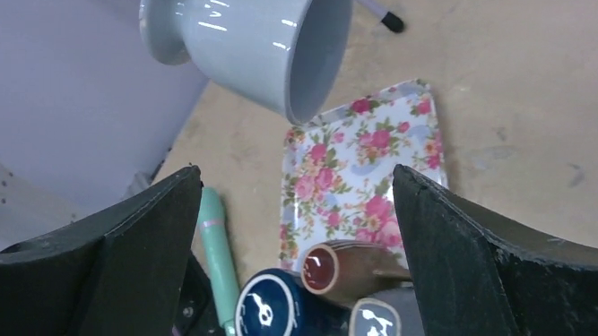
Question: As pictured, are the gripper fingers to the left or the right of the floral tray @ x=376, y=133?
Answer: left

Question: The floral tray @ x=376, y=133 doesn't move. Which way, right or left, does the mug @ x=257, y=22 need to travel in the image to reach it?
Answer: right

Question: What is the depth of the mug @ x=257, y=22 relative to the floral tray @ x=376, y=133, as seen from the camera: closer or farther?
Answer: closer

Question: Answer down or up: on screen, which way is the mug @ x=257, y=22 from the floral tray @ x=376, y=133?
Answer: up

